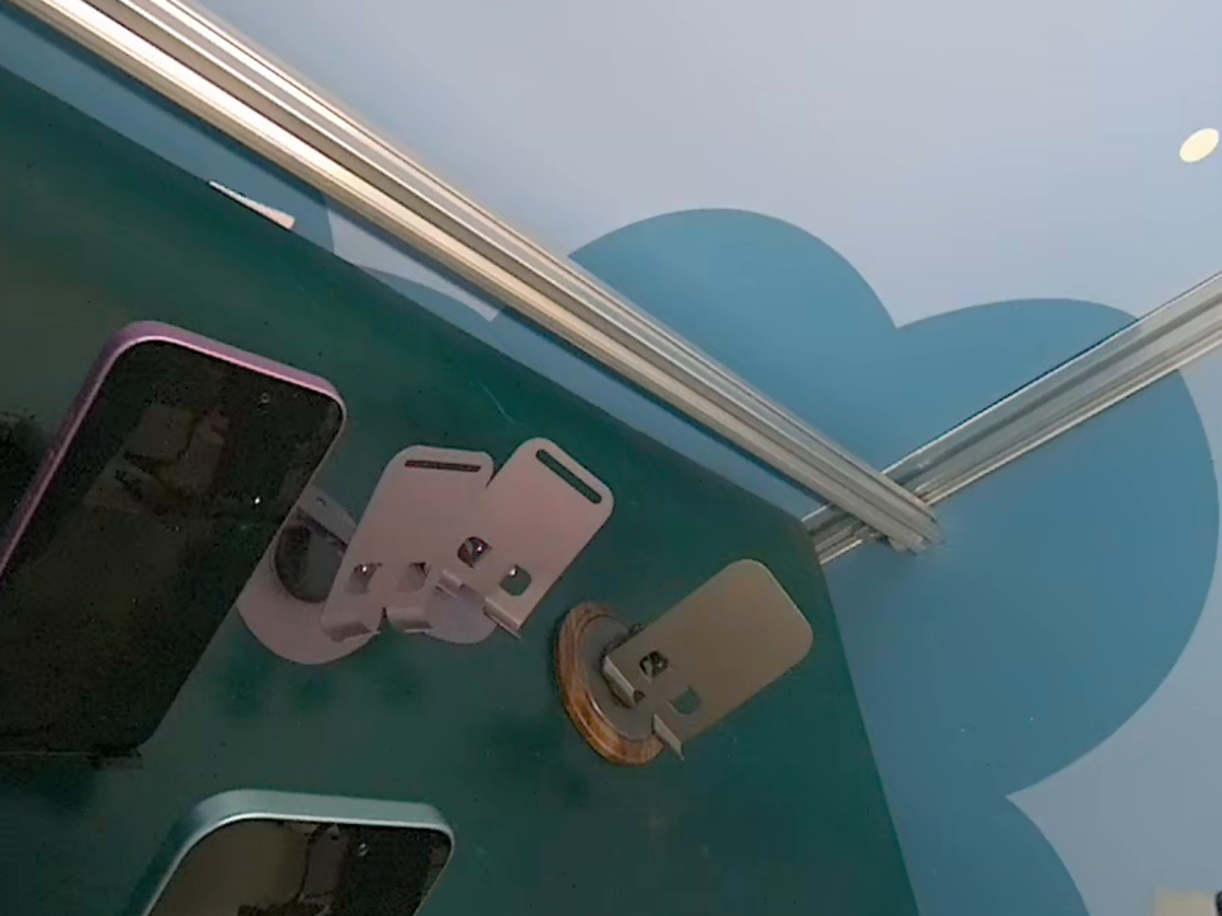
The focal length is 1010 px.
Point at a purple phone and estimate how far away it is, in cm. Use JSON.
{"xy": [193, 440], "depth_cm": 27.9}
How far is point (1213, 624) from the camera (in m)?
0.711
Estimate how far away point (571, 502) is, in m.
0.470
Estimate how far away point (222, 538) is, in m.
0.303
